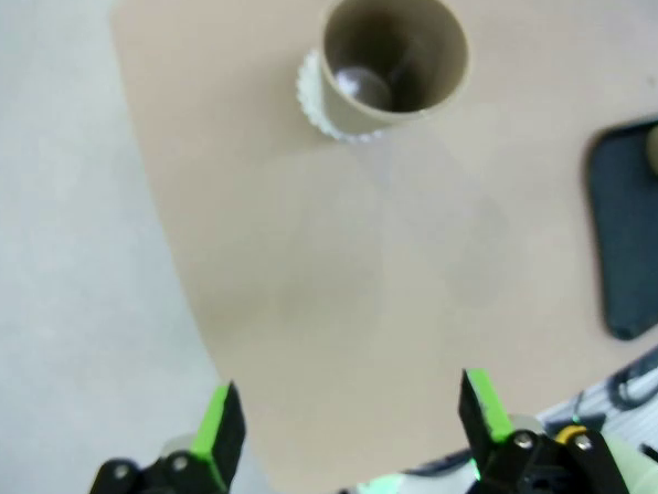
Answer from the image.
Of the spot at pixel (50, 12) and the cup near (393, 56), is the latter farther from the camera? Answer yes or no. No.
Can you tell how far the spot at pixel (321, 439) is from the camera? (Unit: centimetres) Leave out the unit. 39.9
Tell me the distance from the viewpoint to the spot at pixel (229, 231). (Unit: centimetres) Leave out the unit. 36.2
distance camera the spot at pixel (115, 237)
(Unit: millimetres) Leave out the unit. 423
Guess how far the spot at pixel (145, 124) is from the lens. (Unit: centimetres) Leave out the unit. 34.3
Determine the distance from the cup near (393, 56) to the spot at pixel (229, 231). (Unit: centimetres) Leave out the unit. 21.0
